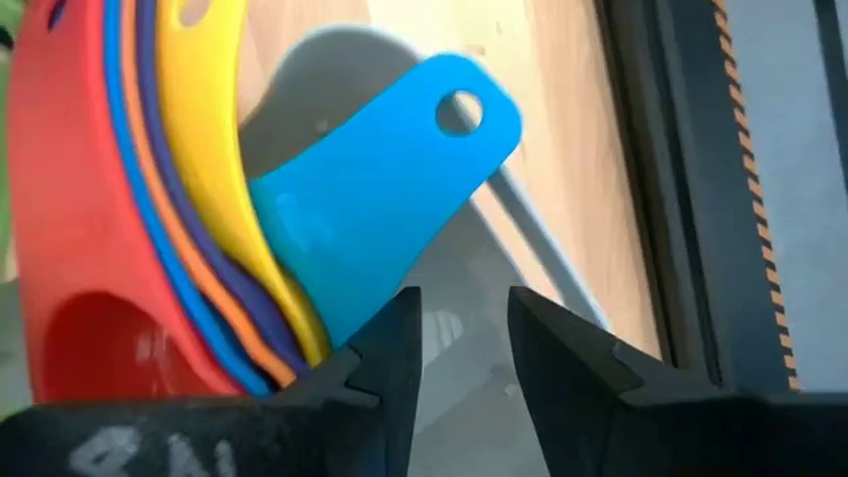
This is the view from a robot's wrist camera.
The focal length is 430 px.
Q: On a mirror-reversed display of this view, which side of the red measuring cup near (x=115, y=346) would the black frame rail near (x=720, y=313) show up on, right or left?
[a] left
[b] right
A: a
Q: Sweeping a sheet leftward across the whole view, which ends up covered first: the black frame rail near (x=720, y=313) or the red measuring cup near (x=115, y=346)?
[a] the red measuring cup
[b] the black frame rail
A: b
